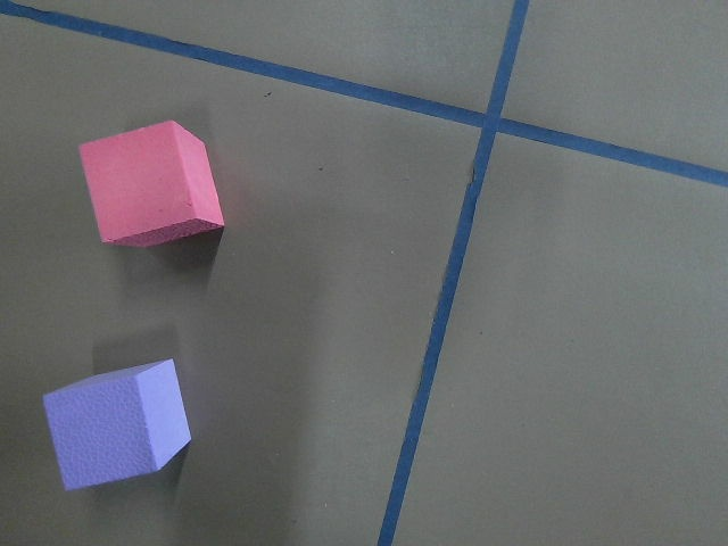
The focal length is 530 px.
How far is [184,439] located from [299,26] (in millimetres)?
300

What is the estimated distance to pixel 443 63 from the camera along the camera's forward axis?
37.1 centimetres

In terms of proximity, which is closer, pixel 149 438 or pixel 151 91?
pixel 149 438

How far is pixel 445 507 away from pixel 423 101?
11.31 inches

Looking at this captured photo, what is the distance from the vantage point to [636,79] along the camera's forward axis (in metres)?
0.368

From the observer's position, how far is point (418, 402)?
14.63 inches

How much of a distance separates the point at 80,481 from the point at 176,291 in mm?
132

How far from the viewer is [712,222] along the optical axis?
1.205 ft

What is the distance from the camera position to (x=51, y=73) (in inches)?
14.83

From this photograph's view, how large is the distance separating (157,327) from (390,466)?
0.193 m

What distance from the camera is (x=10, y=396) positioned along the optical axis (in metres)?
0.378

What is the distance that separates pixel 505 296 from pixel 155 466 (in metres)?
0.251

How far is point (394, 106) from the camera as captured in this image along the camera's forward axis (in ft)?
1.219

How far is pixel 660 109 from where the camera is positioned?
36.8 centimetres

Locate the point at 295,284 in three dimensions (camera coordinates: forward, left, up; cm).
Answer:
(37.3, 5.0, -1.0)

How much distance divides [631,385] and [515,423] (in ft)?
0.281

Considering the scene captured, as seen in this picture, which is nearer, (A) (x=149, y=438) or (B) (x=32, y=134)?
(A) (x=149, y=438)

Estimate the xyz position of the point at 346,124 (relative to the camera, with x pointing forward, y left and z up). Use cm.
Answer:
(37.2, 1.3, 10.4)

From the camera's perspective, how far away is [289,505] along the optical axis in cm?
37.4

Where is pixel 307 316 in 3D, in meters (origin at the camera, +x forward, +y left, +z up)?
(0.373, 0.041, -0.032)
